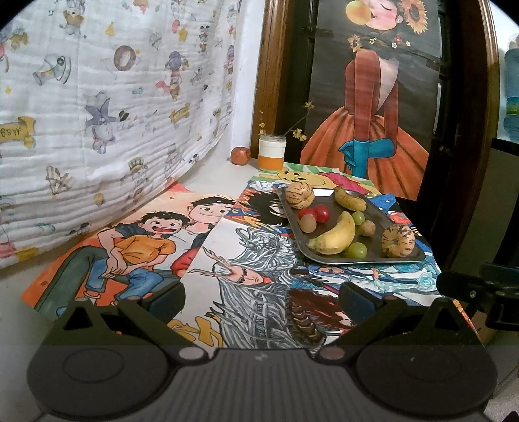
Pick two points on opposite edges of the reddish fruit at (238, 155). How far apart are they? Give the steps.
Physical span ≈ 6.6 cm
Endpoints: (230, 154), (250, 157)
Span in the image = √((250 − 230)² + (157 − 154)²) = 20 px
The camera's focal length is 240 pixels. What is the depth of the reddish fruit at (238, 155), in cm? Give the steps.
Depth = focal length × physical span ÷ span in the image = 240 × 6.6 ÷ 20 = 79.2 cm
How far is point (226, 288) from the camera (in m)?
0.230
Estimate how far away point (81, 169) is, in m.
0.204
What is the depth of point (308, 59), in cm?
82.0
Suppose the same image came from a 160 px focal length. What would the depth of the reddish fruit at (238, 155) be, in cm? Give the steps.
Depth = focal length × physical span ÷ span in the image = 160 × 6.6 ÷ 20 = 52.8 cm
